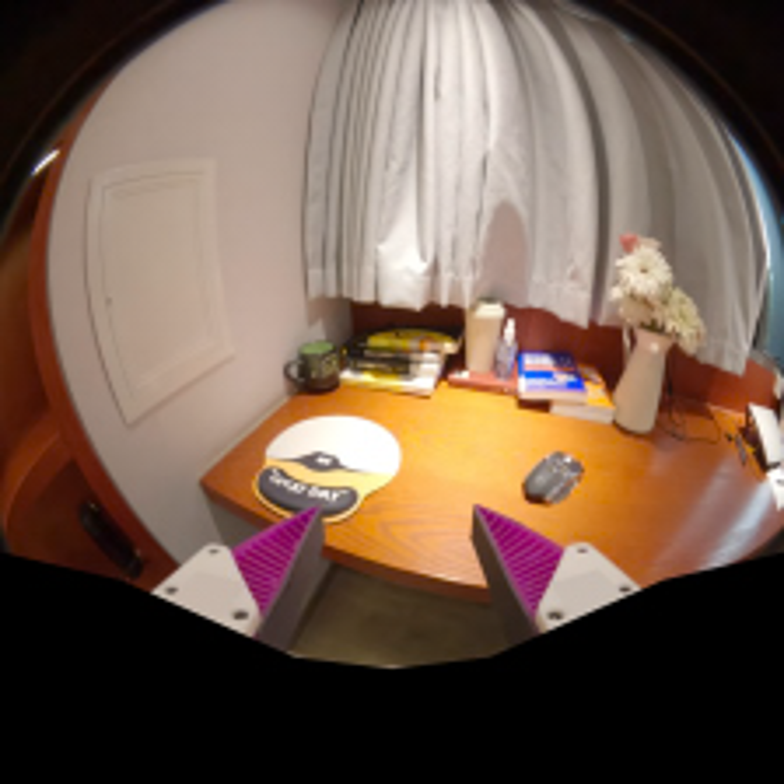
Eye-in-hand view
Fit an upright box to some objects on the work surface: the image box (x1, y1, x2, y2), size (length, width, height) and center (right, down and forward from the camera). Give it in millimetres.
- black computer mouse: [525, 452, 584, 504], [107, 56, 39], [241, 131, 395] mm
- mouse pad: [252, 416, 402, 522], [229, 225, 23], [-102, 106, 474] mm

